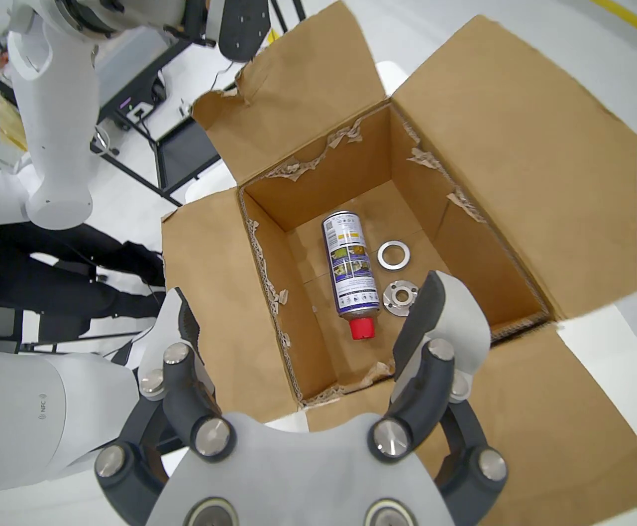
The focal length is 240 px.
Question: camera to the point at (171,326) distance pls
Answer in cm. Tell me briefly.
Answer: It's 9.0 centimeters away.

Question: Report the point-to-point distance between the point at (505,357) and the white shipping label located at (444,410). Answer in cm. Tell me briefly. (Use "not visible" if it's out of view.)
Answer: not visible

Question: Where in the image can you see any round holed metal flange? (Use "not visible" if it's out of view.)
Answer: (391,303)

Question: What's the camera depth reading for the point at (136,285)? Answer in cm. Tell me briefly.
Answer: Estimated at 132.7 centimeters.

